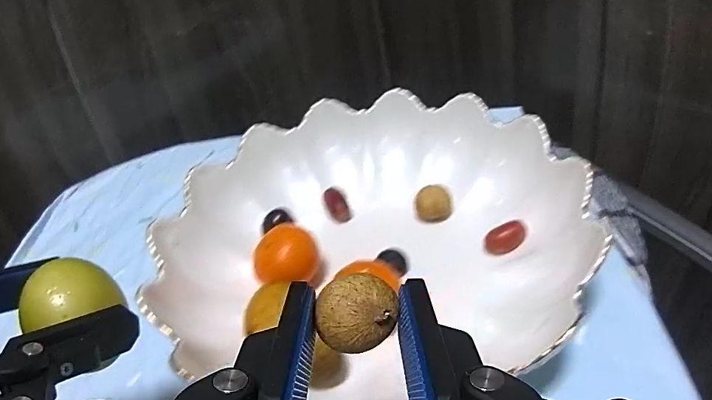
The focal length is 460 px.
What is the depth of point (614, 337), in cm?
22.3
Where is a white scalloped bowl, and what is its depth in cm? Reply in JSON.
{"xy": [518, 300], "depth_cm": 25.3}
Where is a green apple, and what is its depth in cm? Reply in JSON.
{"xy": [63, 290], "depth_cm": 13.8}
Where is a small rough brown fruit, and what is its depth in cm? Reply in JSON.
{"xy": [354, 306], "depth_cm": 11.2}
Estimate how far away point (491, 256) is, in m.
0.296
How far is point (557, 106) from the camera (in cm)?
44.2
